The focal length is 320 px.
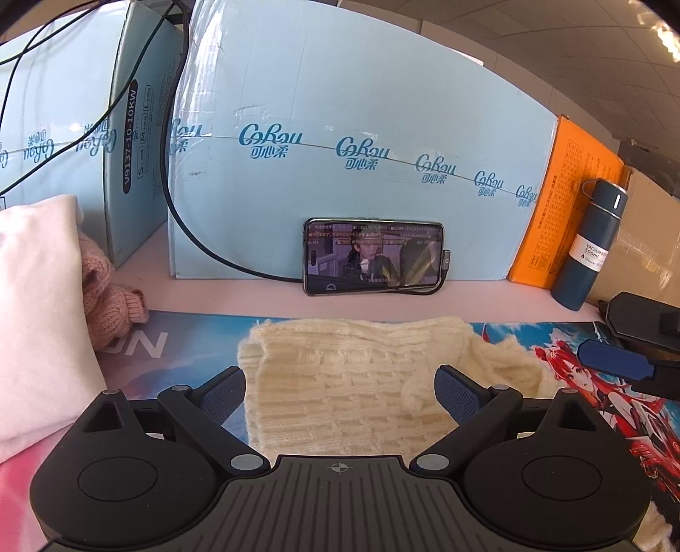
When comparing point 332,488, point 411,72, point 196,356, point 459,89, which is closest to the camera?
point 332,488

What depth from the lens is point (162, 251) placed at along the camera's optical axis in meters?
0.33

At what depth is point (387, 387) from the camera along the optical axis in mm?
199

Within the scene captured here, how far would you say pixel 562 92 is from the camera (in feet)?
10.54

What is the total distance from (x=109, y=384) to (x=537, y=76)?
530.4cm

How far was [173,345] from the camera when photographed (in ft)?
0.68

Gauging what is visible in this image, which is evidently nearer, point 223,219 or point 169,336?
point 169,336

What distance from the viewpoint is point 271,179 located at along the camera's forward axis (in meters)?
0.26

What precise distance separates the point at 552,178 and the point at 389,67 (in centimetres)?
31.7

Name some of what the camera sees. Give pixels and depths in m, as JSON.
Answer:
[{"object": "pale blue carton", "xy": [361, 128], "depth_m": 0.265}]

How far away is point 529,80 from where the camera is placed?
317.8 centimetres

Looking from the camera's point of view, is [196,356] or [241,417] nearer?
[241,417]

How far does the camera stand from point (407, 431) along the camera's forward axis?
6.73 inches

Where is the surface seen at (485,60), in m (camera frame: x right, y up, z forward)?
(1.923, 3.115, 3.061)

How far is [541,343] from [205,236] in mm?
376

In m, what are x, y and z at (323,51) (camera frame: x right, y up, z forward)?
(-0.016, 0.208, 0.215)

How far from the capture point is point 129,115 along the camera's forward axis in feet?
0.73

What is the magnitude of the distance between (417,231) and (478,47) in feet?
14.70
